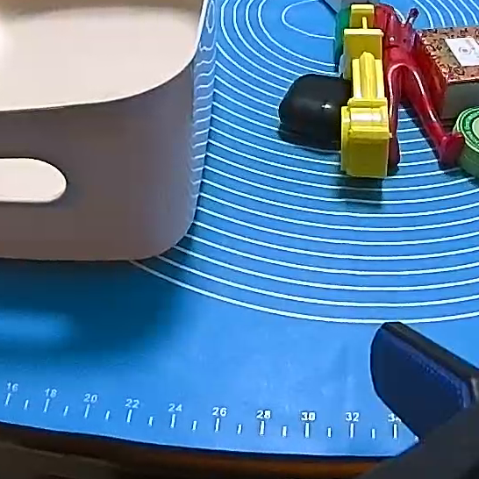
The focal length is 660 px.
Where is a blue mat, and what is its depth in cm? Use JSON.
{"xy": [334, 297], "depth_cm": 31.2}
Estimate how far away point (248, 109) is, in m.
0.42
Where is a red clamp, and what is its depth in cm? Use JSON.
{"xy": [412, 79], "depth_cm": 39.8}
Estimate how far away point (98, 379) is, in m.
0.29
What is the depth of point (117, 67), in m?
0.47
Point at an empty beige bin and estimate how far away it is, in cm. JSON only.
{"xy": [18, 86], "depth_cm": 46.1}
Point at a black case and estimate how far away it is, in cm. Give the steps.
Location: (310, 112)
Endpoints: (304, 145), (320, 74)
Apparent size = √((320 - 304)² + (145 - 74)²) = 73 px
Physical size ≈ 4.6 cm
Distance from the camera = focal length × physical size / apparent size = 660 × 4.6 / 73 = 41.6 cm
